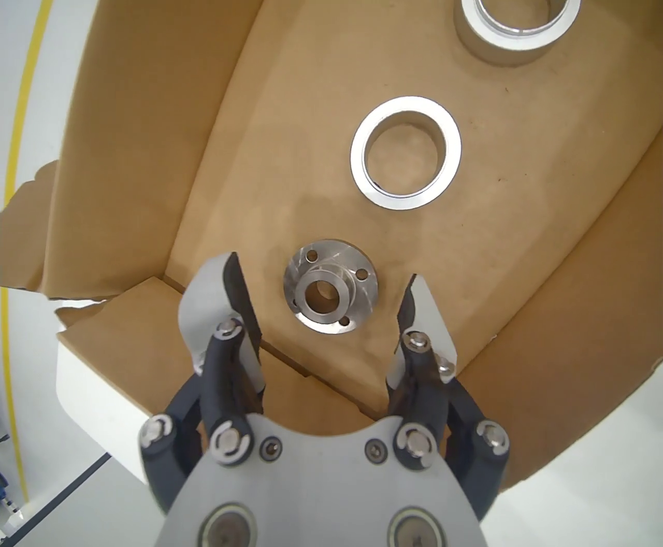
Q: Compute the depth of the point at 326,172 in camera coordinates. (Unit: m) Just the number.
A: 0.132
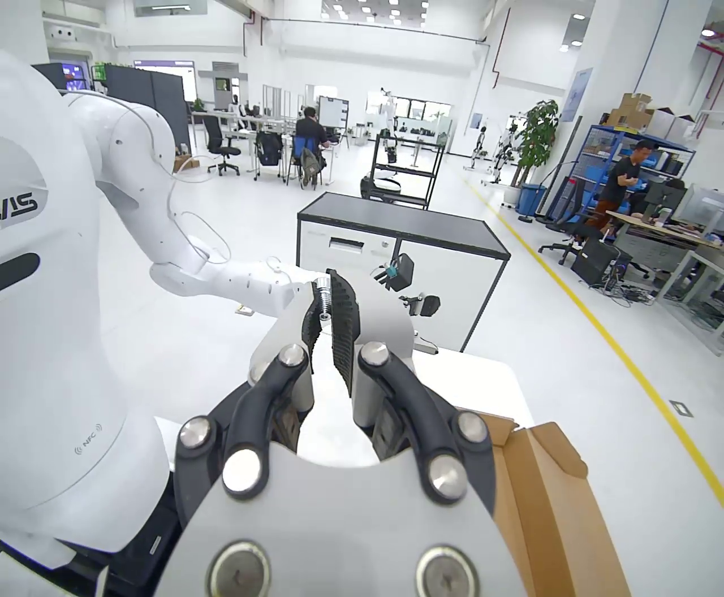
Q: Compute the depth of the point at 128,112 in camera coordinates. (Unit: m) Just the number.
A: 0.324
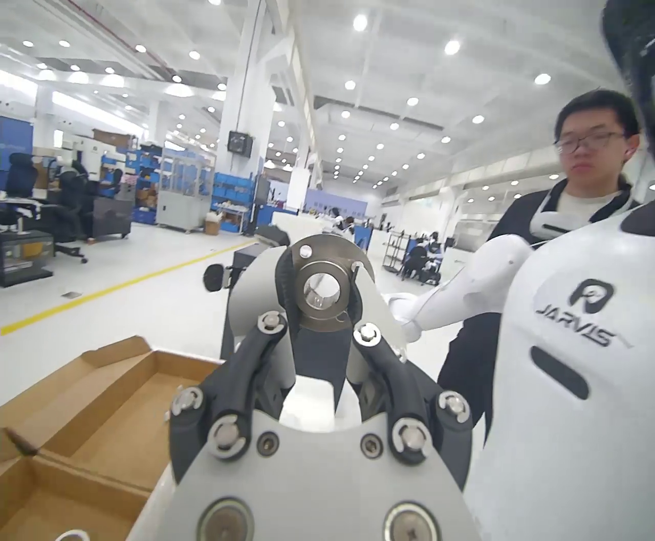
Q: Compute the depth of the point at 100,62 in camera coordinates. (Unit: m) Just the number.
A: 6.140
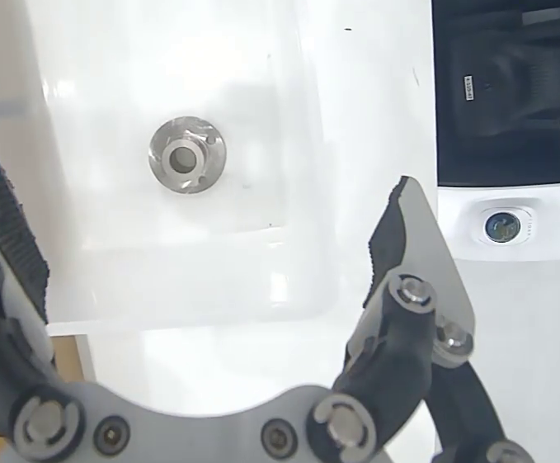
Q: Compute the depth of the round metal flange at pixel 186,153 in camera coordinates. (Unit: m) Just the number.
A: 0.257
